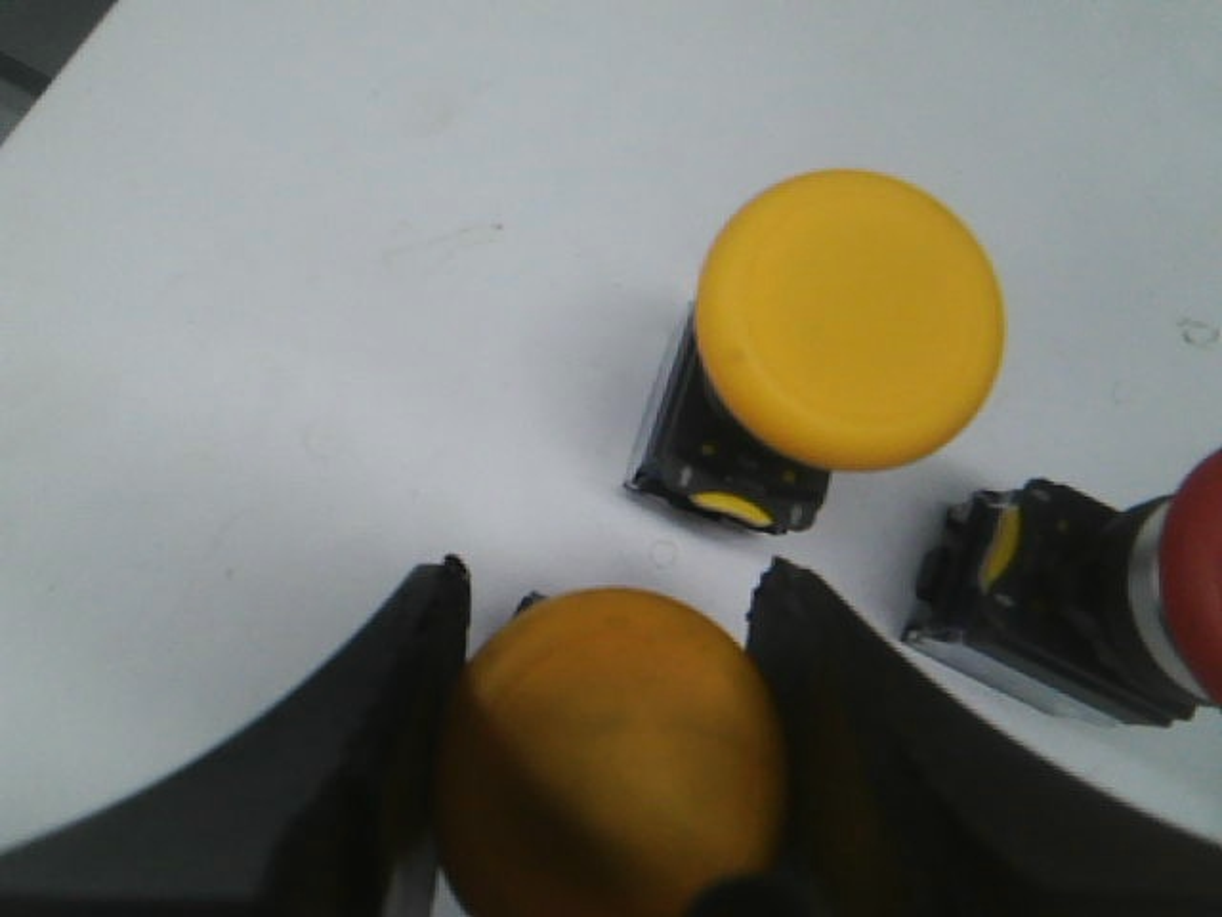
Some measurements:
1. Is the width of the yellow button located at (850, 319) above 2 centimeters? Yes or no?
yes
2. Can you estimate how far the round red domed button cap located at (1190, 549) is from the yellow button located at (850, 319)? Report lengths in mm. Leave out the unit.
49
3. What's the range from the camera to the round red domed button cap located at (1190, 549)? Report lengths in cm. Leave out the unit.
11.4
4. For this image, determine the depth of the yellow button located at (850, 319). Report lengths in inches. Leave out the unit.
4.5
